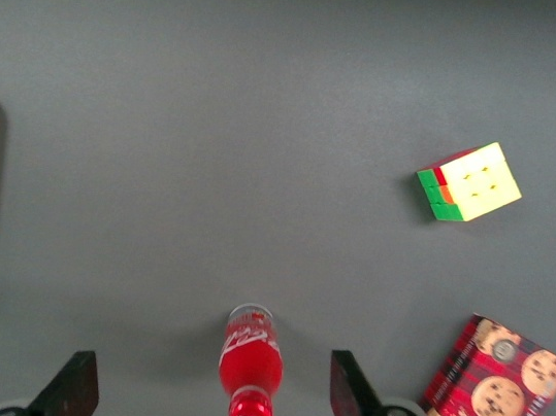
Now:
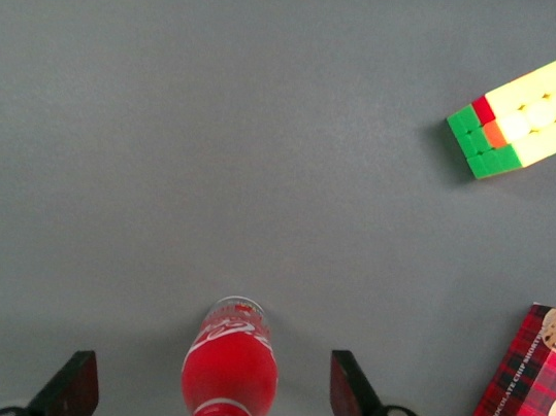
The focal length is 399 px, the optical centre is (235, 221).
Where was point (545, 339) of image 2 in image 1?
[476, 341]
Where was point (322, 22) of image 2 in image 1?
[323, 92]
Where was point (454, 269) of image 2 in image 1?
[416, 287]
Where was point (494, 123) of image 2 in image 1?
[446, 187]
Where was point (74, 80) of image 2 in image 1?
[127, 133]
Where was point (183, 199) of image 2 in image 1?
[211, 229]
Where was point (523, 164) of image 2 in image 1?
[465, 219]
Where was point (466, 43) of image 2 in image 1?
[436, 112]
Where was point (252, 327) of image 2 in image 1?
[265, 335]
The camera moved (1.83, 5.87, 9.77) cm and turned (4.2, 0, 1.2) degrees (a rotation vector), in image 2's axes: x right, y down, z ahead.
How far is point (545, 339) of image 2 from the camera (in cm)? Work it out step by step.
Same point in image 1: (476, 341)
Lens distortion: small
Corrected for the turn = (476, 341) rotated by (-4.2, 0, -1.2) degrees = (485, 368)
Disparity in x = 485 - 545 = -60 px
Pixels from centre = 485 - 235 = 250 px
Depth = (focal length × move right - pixels from centre × move ahead) / disparity = (399 × 1.83 - 250 × 9.77) / (-60) = (730.17 - 2442.5) / (-60) = -1712.33 / (-60) = 28.5 cm
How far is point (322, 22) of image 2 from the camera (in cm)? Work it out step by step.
Same point in image 1: (323, 92)
Lens distortion: small
Corrected for the turn = (323, 92) rotated by (-4.2, 0, -1.2) degrees = (319, 122)
Disparity in y = 122 - 22 = 100 px
Pixels from centre = 122 - 221 = -99 px
Depth = (focal length × move down - pixels from centre × move ahead) / disparity = (399 × 5.87 - (-99) × 9.77) / 100 = (2342.13 - (-967.23)) / 100 = 3309.36 / 100 = 33.1 cm
